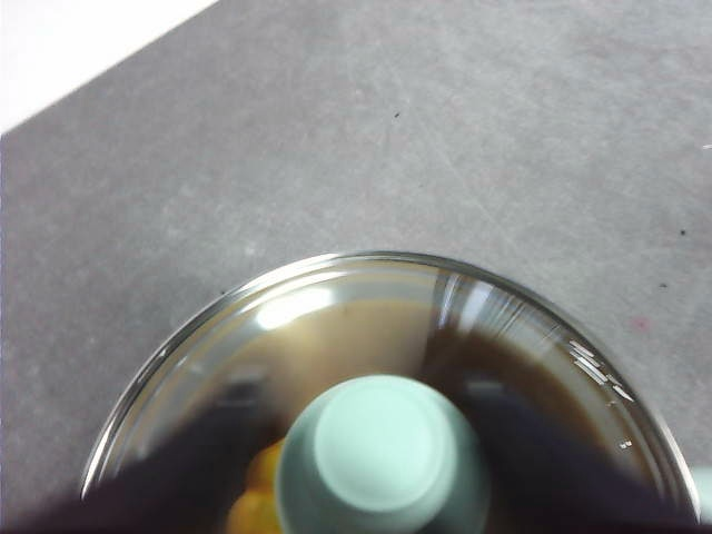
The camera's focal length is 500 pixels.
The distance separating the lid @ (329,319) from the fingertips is 2.3 inches.
